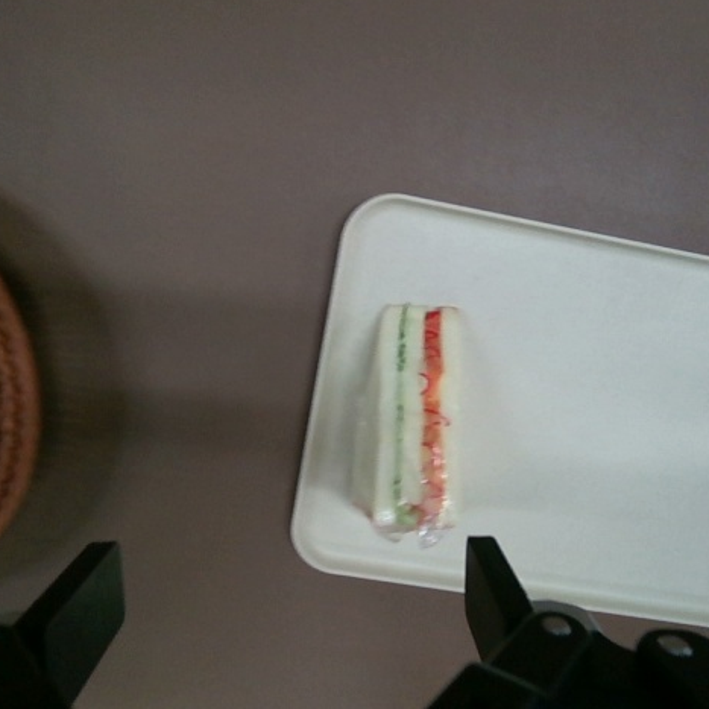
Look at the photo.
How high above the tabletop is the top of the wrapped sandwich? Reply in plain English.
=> Its top is 10.4 cm up.
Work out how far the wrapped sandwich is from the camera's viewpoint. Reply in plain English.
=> The depth is 32.3 cm.
